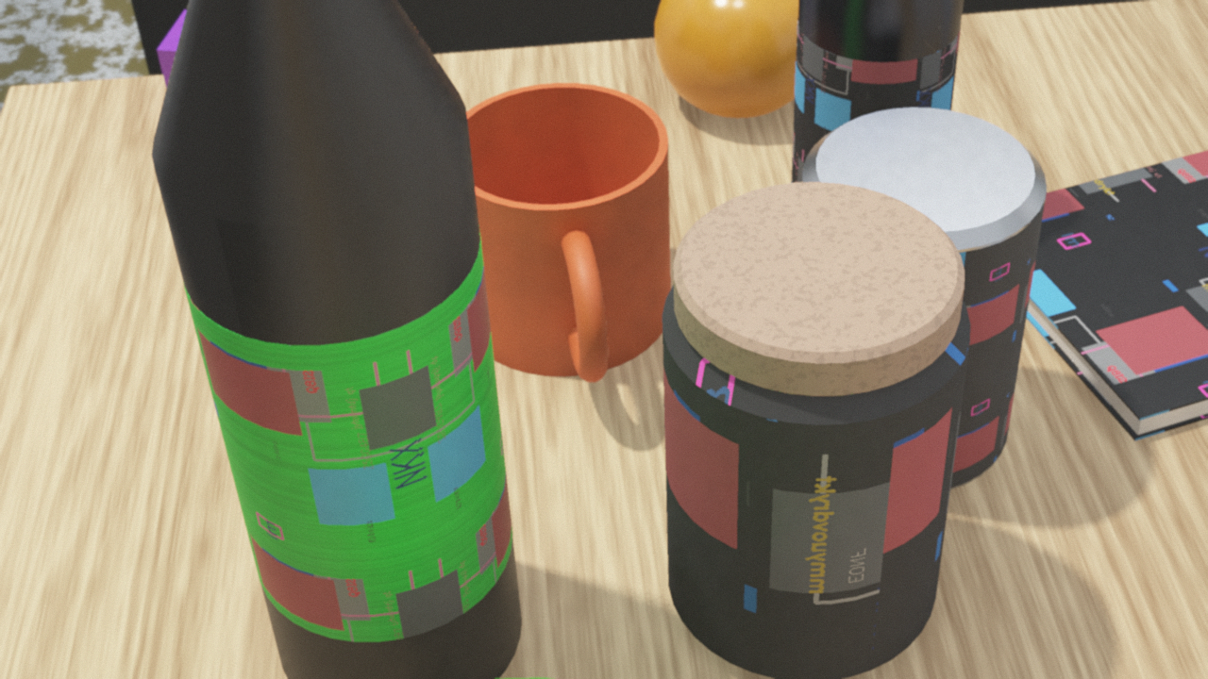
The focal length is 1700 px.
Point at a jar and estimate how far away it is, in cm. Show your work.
Location: (811, 426)
Edges: (664, 430), (957, 430)
Size in the image = 957 - 664 = 293 px
Physical size ≈ 8.0 cm
Distance = focal length × physical size / size in the image = 1700 × 8.0 / 293 = 46.4 cm
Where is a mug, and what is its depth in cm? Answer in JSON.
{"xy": [573, 240], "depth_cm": 57.1}
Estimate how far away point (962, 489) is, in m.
0.57
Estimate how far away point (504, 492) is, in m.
0.49
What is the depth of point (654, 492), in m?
0.57
